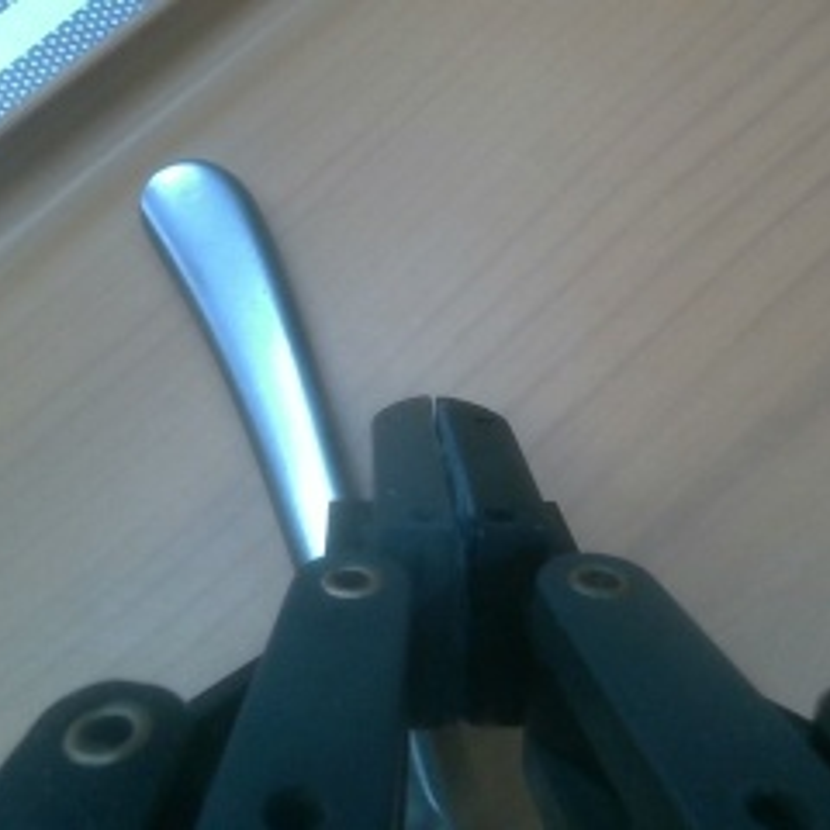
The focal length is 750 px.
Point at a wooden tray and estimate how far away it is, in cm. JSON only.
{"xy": [683, 226], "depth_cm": 12.6}
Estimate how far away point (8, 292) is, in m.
0.125
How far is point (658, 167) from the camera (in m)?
0.130
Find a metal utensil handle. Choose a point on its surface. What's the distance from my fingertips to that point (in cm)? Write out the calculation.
Where the fingertips would meet: at (427, 458), depth ≈ 11.2 cm
Metal utensil handle: at (205, 223), depth ≈ 12.5 cm
Forward = object depth - fingertip depth = 12.5 - 11.2 = 1.3 cm
Right of the fingertips ≈ -3.6 cm
Down from the fingertips ≈ -3.8 cm
Total distance = sqrt(forward^2 + right^2 + down^2) = sqrt(1.3^2 + (-3.6)^2 + (-3.8)^2) = 5.4 cm
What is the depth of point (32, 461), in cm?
11.6
